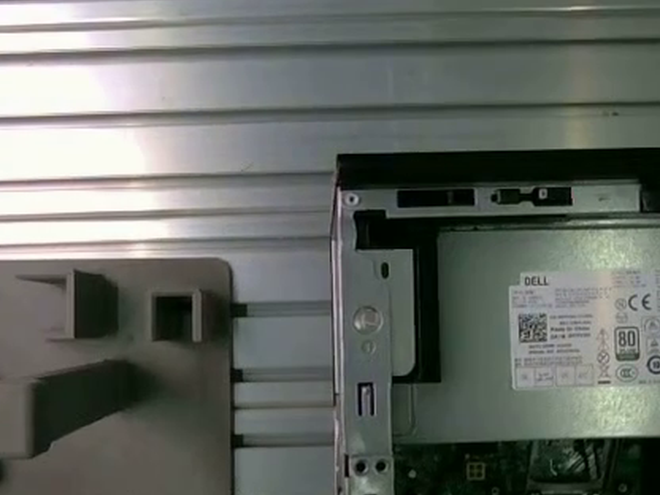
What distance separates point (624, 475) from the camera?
357mm

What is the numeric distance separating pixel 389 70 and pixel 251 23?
0.297 feet

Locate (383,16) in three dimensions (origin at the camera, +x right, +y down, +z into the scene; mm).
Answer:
(33, -142, 403)

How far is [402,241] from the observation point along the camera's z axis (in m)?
0.221

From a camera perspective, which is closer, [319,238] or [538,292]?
[538,292]

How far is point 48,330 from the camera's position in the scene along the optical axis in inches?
13.29

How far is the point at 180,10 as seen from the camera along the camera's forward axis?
40.3cm

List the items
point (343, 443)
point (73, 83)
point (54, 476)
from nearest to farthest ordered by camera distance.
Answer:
point (343, 443) → point (54, 476) → point (73, 83)

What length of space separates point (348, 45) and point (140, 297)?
201mm

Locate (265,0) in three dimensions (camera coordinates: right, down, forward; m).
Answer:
(-0.040, -0.152, 0.404)

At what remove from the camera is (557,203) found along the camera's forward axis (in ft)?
0.725

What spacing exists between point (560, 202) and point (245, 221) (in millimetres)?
213

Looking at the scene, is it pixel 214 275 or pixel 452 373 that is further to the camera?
pixel 214 275

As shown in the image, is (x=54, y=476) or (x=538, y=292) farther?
(x=54, y=476)

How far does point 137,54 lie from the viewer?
1.310 ft

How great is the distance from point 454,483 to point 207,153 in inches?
9.71

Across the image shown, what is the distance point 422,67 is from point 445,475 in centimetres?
24.6

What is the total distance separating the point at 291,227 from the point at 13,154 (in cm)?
17.9

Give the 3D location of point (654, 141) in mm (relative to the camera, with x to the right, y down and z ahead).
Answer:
(200, -65, 397)

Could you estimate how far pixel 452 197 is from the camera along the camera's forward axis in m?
0.222

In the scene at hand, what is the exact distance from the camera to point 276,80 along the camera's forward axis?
398 millimetres

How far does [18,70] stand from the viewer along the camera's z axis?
0.397 meters

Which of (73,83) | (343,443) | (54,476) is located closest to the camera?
(343,443)
